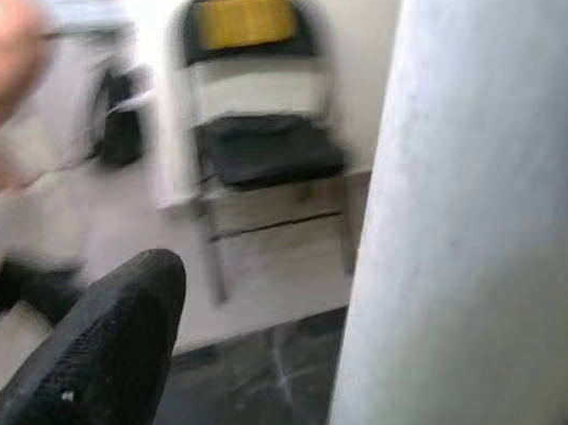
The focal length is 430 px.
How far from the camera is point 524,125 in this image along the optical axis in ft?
0.136

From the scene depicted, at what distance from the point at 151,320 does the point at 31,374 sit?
2.0 cm

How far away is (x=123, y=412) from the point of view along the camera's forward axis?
0.219ft

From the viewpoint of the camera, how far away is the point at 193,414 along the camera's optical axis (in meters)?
0.203

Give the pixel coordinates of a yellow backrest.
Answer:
[247,20]

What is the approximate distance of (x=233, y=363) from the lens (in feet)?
0.738

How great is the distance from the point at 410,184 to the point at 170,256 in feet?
0.209

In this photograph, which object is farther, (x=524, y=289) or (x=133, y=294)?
(x=133, y=294)

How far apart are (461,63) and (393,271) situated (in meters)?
0.026

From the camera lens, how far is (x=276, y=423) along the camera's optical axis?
201 millimetres

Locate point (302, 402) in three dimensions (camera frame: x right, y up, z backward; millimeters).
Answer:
(9, -92, -209)

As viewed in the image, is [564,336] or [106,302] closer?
[564,336]

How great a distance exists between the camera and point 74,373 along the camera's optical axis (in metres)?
0.062

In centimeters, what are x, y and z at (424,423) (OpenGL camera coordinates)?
(2.1, -3.1, -6.2)

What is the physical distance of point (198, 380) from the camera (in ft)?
0.711

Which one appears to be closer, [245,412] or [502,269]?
[502,269]

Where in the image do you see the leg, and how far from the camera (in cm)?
(495, 216), 4.5 cm

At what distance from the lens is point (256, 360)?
0.745 feet
